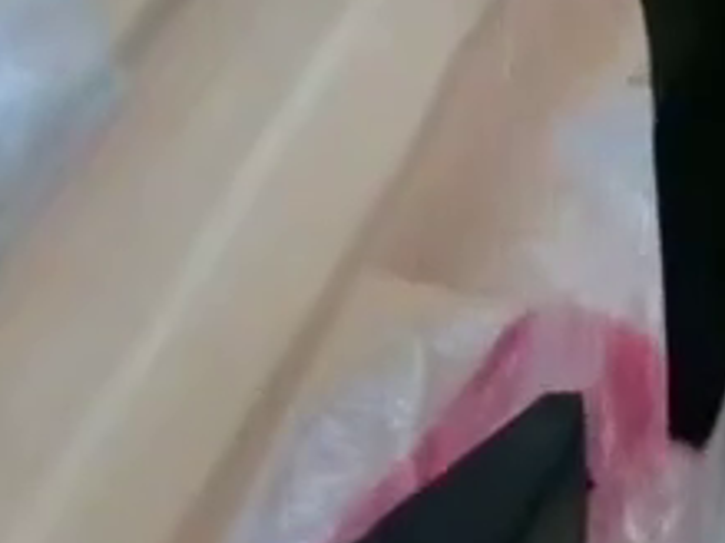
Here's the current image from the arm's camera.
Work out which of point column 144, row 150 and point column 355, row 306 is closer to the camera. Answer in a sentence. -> Point column 355, row 306 is nearer.
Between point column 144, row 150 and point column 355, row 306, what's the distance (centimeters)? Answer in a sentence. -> That's roughly 10.0 centimetres.
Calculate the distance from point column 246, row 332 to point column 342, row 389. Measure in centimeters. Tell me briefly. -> 3.5 centimetres or so.
